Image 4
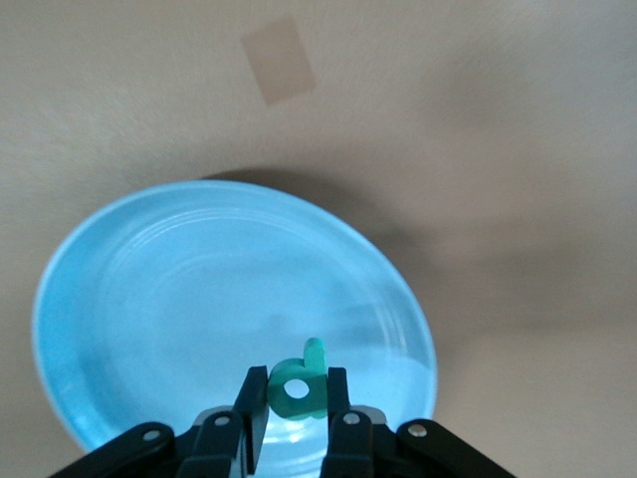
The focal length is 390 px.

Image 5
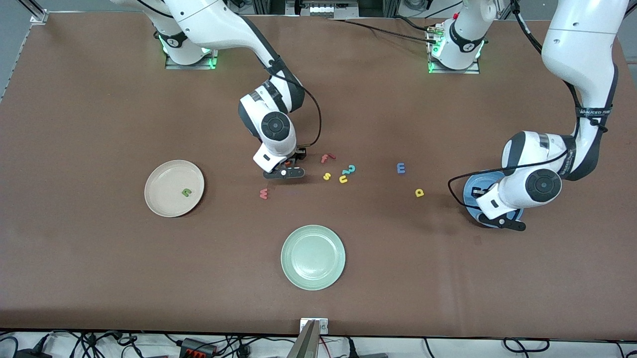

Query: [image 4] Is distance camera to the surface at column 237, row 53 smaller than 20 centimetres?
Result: yes
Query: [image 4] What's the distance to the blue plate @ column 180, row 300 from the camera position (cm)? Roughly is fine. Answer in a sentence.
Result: From the look of it, the blue plate @ column 180, row 300 is 20 centimetres from the camera.
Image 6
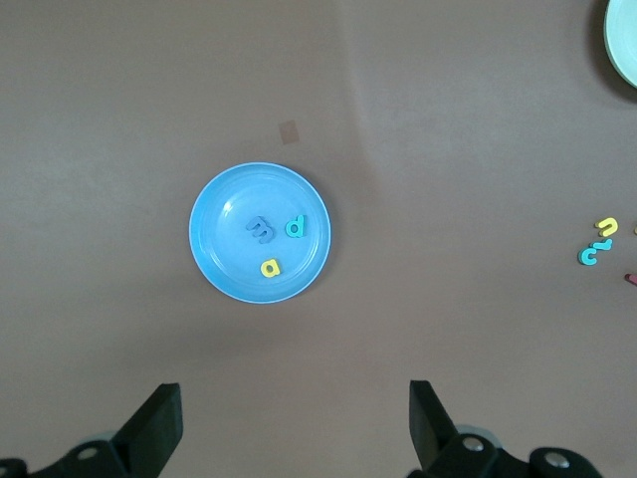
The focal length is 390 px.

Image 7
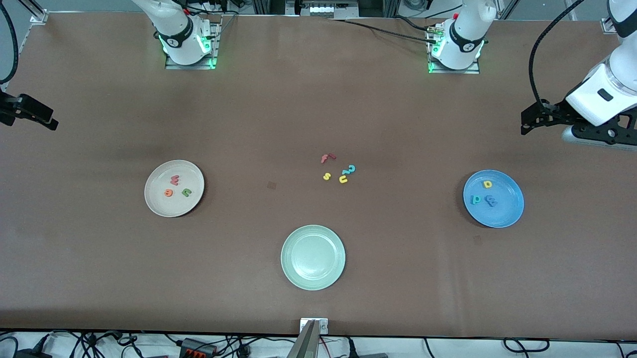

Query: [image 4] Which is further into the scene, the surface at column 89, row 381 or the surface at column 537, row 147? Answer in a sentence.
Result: Between the surface at column 537, row 147 and the surface at column 89, row 381, the one that lies farther from the camera is the surface at column 89, row 381.
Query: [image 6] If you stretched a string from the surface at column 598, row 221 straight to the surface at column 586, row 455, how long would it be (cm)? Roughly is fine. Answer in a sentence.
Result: Taking depth into account, the surface at column 598, row 221 and the surface at column 586, row 455 are 37 centimetres apart.
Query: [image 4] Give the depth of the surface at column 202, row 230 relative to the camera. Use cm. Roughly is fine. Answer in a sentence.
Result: The camera is separated from the surface at column 202, row 230 by 18 centimetres.
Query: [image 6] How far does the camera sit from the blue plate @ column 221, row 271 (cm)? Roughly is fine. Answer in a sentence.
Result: Looking through the camera, the blue plate @ column 221, row 271 is about 56 centimetres away.
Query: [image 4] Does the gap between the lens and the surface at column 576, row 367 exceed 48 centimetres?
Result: no
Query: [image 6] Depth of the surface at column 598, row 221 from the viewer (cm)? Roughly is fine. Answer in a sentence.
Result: The estimated depth of the surface at column 598, row 221 from the camera is 55 centimetres.
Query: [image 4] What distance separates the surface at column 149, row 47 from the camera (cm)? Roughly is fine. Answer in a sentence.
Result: From the look of it, the surface at column 149, row 47 is 16 centimetres from the camera.
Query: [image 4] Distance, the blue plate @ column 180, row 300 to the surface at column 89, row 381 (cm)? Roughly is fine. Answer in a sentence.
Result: From the blue plate @ column 180, row 300 to the surface at column 89, row 381 it is 7 centimetres.
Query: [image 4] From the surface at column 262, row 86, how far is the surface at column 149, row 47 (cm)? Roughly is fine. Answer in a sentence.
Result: A straight line from the surface at column 262, row 86 to the surface at column 149, row 47 would be 5 centimetres long.
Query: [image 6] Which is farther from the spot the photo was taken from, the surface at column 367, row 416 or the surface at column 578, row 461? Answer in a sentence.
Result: Comparing the surface at column 367, row 416 with the surface at column 578, row 461, the object at greater depth is the surface at column 367, row 416.
